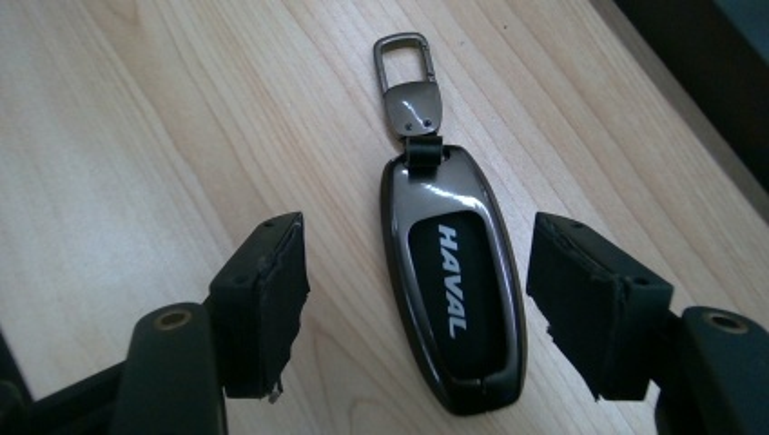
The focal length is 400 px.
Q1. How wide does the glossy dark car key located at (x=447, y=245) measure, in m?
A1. Just about 0.038 m.

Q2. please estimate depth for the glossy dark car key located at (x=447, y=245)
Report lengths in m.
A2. Somewhere near 0.129 m.

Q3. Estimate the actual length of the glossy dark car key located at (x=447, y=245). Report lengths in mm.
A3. My estimate is 138 mm.

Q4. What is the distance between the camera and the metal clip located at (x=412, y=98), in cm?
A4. Around 14.4 cm.

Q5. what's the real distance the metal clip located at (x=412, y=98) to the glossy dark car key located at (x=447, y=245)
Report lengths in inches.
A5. Approximately 2.2 in.

